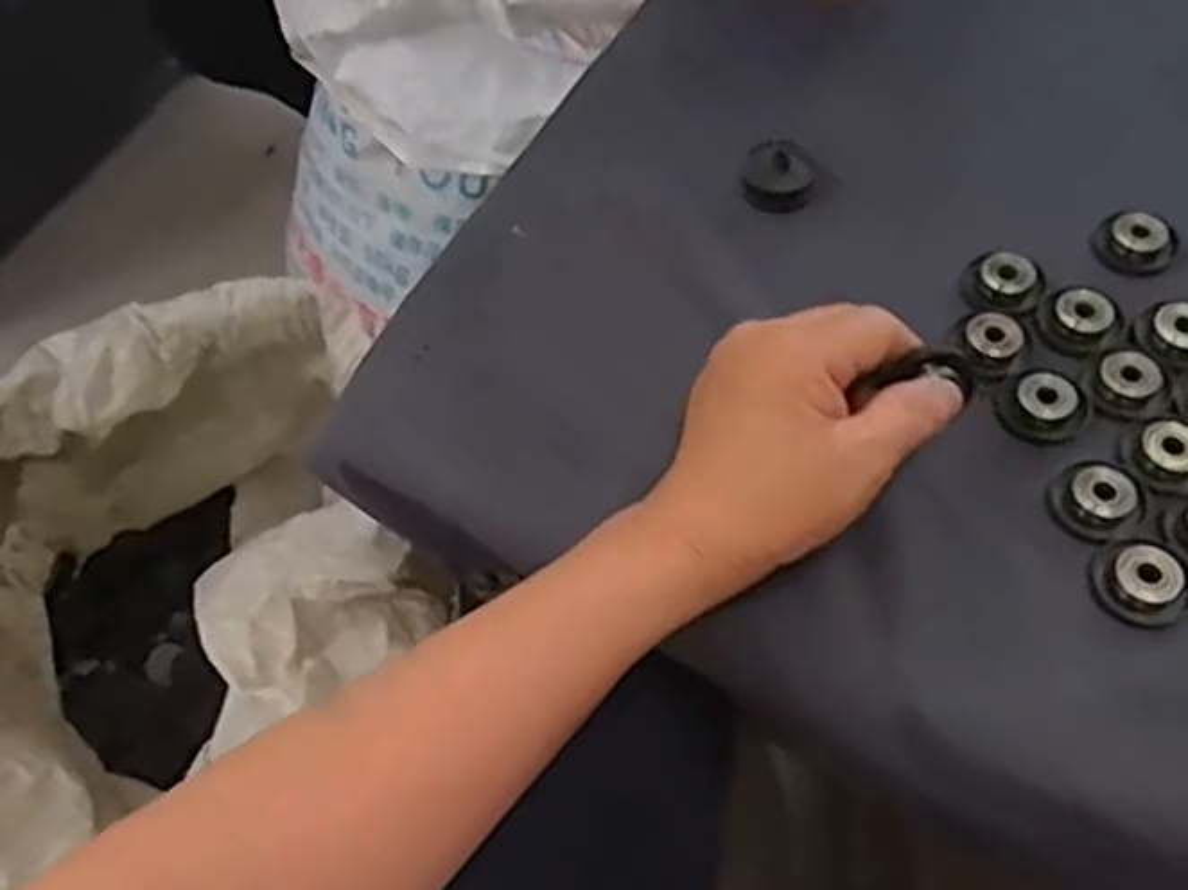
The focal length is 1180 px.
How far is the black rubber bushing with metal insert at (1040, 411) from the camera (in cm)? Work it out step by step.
Endpoints: (995, 406), (1086, 406)
Real size ≈ 3.5 cm
Apparent size = 1086 − 995 = 91 px
Distance = focal length × real size / apparent size = 1180 × 3.5 / 91 = 45.4 cm
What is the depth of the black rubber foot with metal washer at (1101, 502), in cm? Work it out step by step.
Endpoints: (1048, 501), (1142, 502)
Real size ≈ 3.4 cm
Apparent size = √((1142 − 1048)² + (502 − 501)²) = 94 px
Distance = focal length × real size / apparent size = 1180 × 3.4 / 94 = 42.7 cm
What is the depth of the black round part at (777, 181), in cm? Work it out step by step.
Endpoints: (740, 176), (814, 176)
Real size ≈ 3.4 cm
Apparent size = 814 − 740 = 74 px
Distance = focal length × real size / apparent size = 1180 × 3.4 / 74 = 54.2 cm
